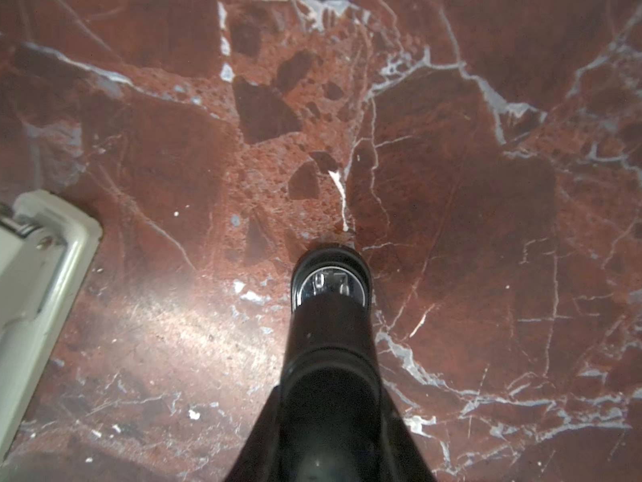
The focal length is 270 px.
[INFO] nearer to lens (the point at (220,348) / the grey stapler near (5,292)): The grey stapler near (5,292)
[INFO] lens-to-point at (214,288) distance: 13.5 cm
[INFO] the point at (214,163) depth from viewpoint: 12.4 cm
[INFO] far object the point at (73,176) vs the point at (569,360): The point at (569,360)
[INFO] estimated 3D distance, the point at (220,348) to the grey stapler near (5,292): 8.3 cm
